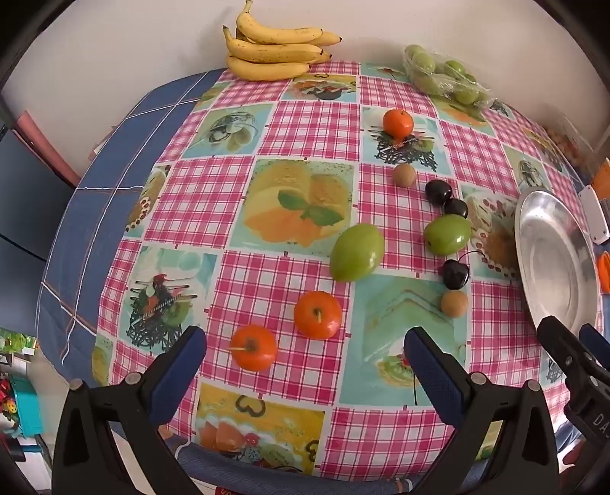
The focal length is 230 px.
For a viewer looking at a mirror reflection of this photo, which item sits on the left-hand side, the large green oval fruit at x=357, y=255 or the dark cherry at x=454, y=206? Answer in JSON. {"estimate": "the dark cherry"}
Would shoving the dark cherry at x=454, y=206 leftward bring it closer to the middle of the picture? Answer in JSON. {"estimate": "yes"}
